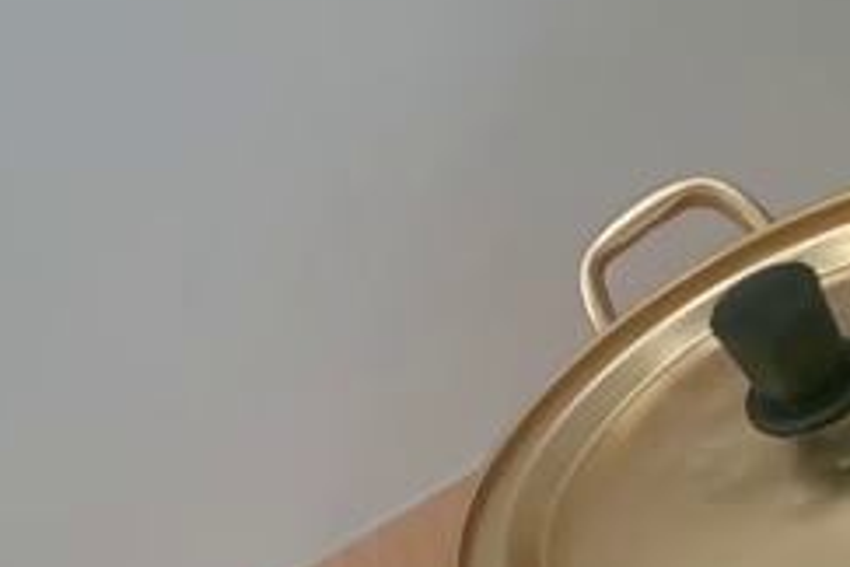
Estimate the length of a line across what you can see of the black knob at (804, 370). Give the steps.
Physical size ≈ 3.3 cm
Edges: (755, 271), (832, 425)
Size in the image = sqrt((832 - 755)^2 + (425 - 271)^2) = 172 px
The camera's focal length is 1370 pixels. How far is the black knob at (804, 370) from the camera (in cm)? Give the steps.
Distance = focal length * physical size / size in the image = 1370 * 3.3 / 172 = 26.3 cm
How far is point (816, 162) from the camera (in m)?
0.463
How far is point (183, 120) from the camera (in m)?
0.432
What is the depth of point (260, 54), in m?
0.425
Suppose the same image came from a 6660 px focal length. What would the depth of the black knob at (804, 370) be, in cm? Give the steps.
Distance = focal length * physical size / size in the image = 6660 * 3.3 / 172 = 127.8 cm
